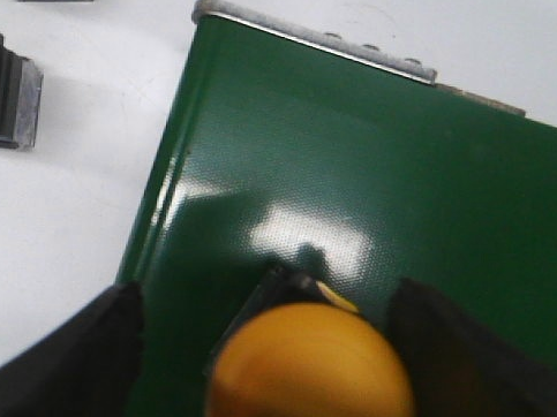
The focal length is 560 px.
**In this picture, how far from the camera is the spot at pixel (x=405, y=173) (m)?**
0.184 m from the camera.

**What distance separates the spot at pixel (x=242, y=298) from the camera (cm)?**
Approximately 17.8 cm.

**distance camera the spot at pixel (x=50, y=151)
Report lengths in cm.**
I'd say 24.0 cm.

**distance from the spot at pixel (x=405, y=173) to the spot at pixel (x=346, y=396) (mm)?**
I'd say 95 mm.

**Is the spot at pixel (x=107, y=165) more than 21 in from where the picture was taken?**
No

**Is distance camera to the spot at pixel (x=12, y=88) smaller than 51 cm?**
Yes

